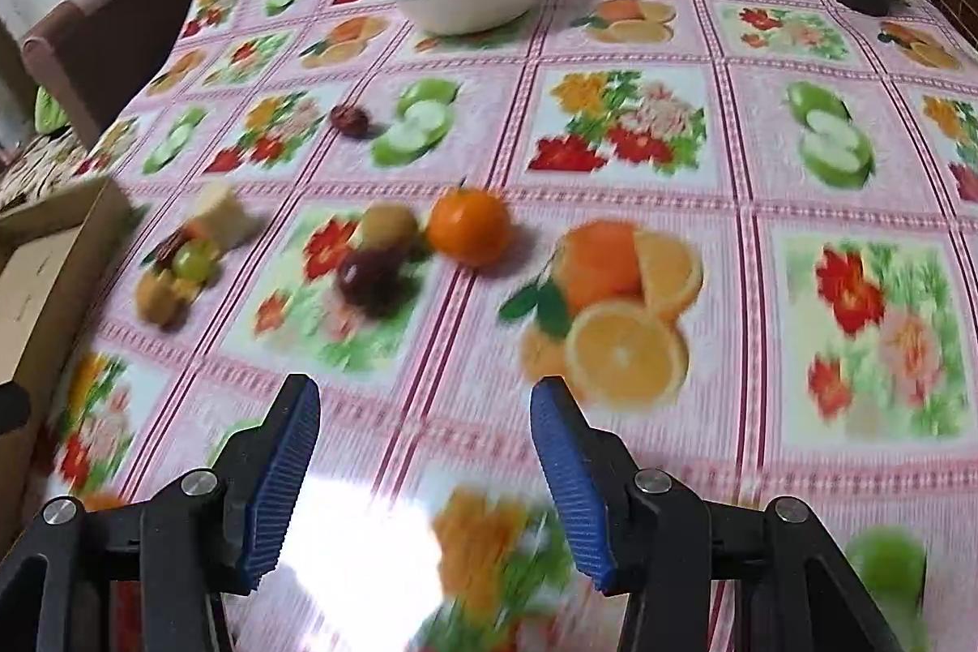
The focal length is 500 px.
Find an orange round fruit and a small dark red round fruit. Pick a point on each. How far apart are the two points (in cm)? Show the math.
Orange round fruit: pixel (470, 224), depth ≈ 20.1 cm
Small dark red round fruit: pixel (348, 117), depth ≈ 30.2 cm
Difference across the image ≈ 9.9 cm
Depth difference = 30.2 − 20.1 = 10.1 cm
Distance = √(difference across the image² + depth difference²) = √(9.9² + 10.1²) = 14.1 cm
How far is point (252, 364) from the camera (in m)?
0.221
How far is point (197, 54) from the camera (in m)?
0.531
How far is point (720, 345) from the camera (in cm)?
16.0
